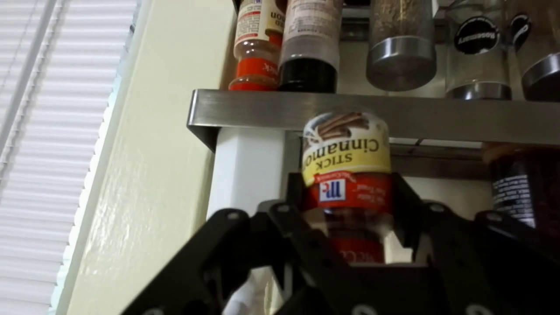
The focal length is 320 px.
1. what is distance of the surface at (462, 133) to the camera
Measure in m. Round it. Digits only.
0.18
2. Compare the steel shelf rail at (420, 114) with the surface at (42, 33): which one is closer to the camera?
steel shelf rail at (420, 114)
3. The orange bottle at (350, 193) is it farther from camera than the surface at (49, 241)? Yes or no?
No.
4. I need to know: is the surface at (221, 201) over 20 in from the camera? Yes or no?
No.
